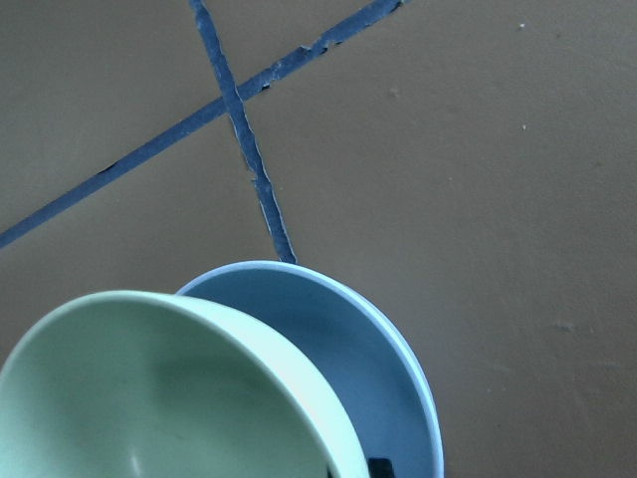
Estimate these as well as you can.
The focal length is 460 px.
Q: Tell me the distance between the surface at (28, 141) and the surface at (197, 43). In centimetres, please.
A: The real-world distance between the surface at (28, 141) and the surface at (197, 43) is approximately 14.9 centimeters.
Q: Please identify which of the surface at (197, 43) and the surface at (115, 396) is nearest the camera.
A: Depth-wise, of the surface at (197, 43) and the surface at (115, 396), the nearer is the surface at (115, 396).
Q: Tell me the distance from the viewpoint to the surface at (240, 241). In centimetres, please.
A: The estimated depth of the surface at (240, 241) from the camera is 25.0 centimeters.
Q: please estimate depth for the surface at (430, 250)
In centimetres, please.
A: From the lens, the surface at (430, 250) is about 21.1 centimeters away.
